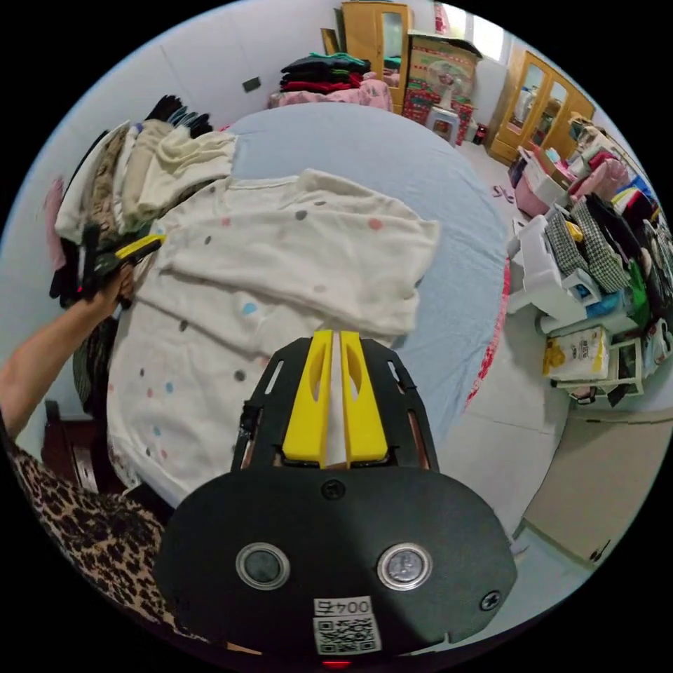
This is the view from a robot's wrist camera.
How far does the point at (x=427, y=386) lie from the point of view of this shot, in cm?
22.8
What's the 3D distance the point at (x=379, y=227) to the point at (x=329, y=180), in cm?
14.6
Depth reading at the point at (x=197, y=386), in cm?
24.1
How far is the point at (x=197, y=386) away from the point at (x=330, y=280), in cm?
24.5
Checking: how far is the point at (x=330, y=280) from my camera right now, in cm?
24.0
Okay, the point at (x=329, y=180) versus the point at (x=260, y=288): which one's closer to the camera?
point at (x=260, y=288)
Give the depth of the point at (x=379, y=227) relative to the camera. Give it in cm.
25.0
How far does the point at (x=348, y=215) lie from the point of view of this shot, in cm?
25.5
